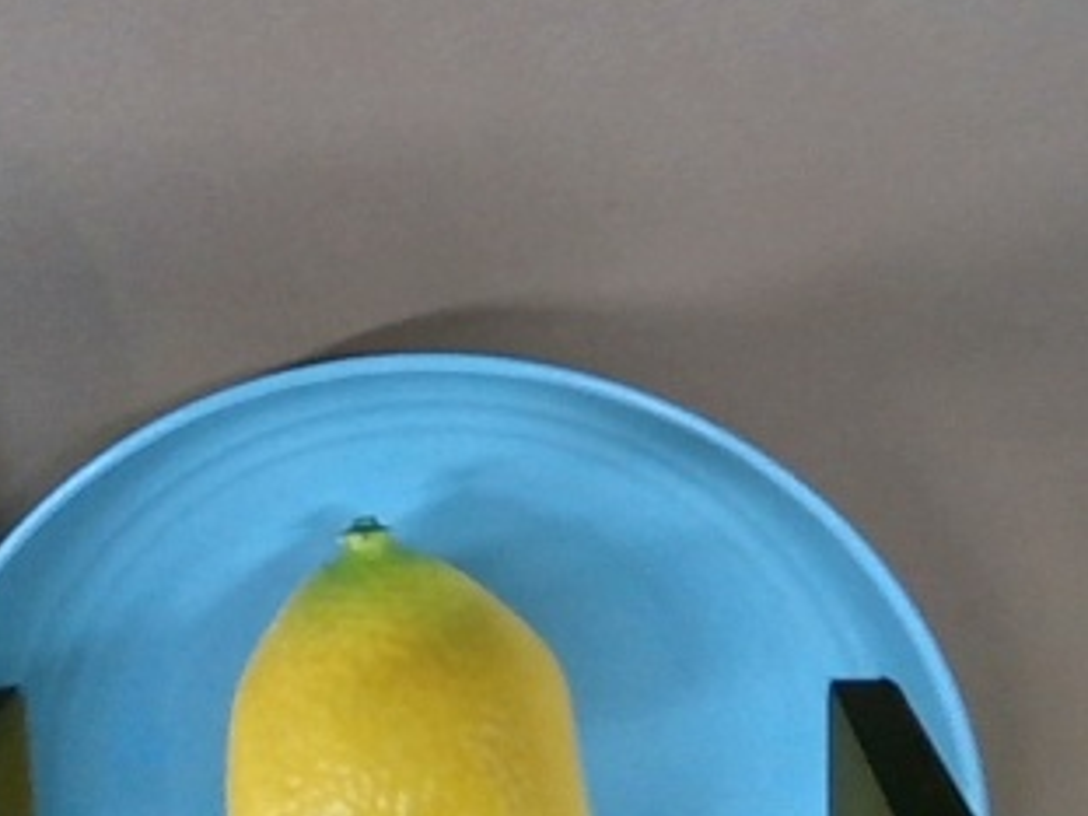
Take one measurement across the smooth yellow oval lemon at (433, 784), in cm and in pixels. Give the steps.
Physical size ≈ 5.5 cm
Edge pixels: (229, 784), (582, 784)
Size in the image = 582 − 229 = 353 px
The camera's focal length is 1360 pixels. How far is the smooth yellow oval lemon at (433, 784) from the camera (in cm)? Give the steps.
Distance = focal length × physical size / size in the image = 1360 × 5.5 / 353 = 21.2 cm
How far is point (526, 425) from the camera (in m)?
0.234
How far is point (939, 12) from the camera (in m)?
0.240
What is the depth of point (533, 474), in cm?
23.9
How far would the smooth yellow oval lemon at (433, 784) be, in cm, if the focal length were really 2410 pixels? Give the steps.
Distance = focal length × physical size / size in the image = 2410 × 5.5 / 353 = 37.5 cm
